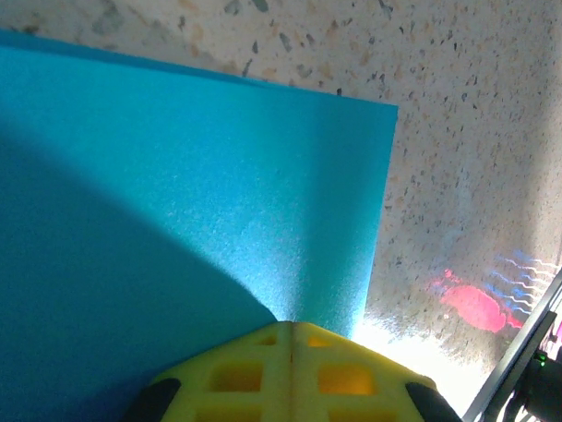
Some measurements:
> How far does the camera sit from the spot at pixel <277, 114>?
Roughly 7.2 cm
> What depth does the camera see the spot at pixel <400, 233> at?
Roughly 12.3 cm
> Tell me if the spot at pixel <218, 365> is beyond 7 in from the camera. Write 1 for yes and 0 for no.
0
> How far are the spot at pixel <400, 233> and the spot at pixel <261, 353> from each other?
Roughly 7.0 cm
